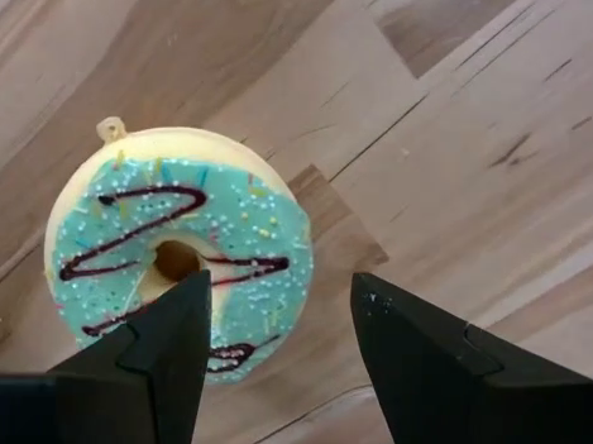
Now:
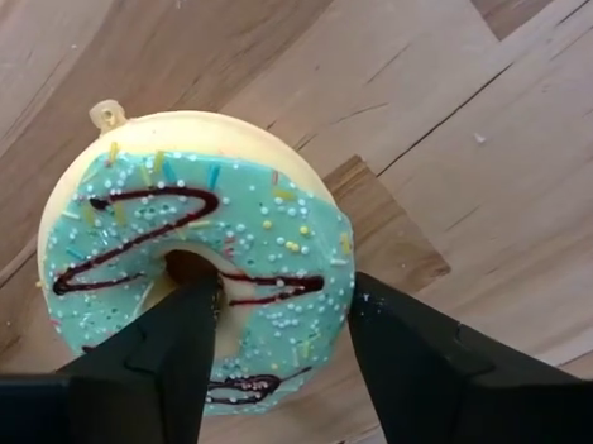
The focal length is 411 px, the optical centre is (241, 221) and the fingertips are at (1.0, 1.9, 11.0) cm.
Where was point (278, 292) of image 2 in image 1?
[252, 271]
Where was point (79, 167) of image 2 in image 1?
[87, 171]
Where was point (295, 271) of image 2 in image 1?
[266, 253]
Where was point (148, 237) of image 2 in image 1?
[146, 228]
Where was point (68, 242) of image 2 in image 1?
[77, 233]
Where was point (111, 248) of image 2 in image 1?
[114, 238]
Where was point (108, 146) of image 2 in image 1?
[115, 153]
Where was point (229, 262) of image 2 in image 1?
[213, 248]
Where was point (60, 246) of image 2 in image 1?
[69, 237]
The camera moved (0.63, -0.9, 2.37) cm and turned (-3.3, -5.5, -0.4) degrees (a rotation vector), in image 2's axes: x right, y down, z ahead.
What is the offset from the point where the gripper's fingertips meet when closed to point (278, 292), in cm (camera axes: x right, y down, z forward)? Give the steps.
Same point in image 1: (252, 271)
Lens distortion: small
Corrected for the turn = (252, 271) rotated by (3.3, 5.5, 0.4) degrees = (291, 248)
Shift in y = 248 - 292 = -44 px
Pixels from centre = 248 - 221 = 27 px
Depth = (focal length × move down - pixels from centre × move ahead) / shift = (411 × (-0.9) - 27 × 2.37) / (-44) = (-369.9 - 63.99) / (-44) = -433.89 / (-44) = 9.9 cm
Right of the camera = (x - centre x) × depth / focal length = (278 - 241) × 9.9 / 411 = 0.9 cm
Down from the camera = (y - centre y) × depth / focal length = (292 - 221) × 9.9 / 411 = 1.7 cm
Offset = (right, down, depth) - fingertips = (0.9, 1.7, 9.9) - (1.0, 1.9, 11.0) = (-0.1, -0.2, -1.1) cm
Would the fingertips close on that exact spot? yes
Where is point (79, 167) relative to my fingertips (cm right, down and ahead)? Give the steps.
Same point in image 1: (87, 171)
Lens distortion: small
Corrected for the turn = (87, 171) rotated by (3.3, 5.5, 0.4) degrees = (130, 148)
Shift in x = 130 - 79 = 51 px
Pixels from centre = 130 - 241 = -111 px
Depth = (focal length × move right - pixels from centre × move ahead) / shift = (411 × 0.63 - (-111) × 2.37) / 51 = (258.93 - (-263.07)) / 51 = 522 / 51 = 10.2 cm
Right of the camera = (x - centre x) × depth / focal length = (79 - 241) × 10.2 / 411 = -4.0 cm
Down from the camera = (y - centre y) × depth / focal length = (167 - 221) × 10.2 / 411 = -1.3 cm
Offset = (right, down, depth) - fingertips = (-4.0, -1.3, 10.2) - (1.0, 1.9, 11.0) = (-5.0, -3.2, -0.8) cm
Would the fingertips close on that exact spot? no
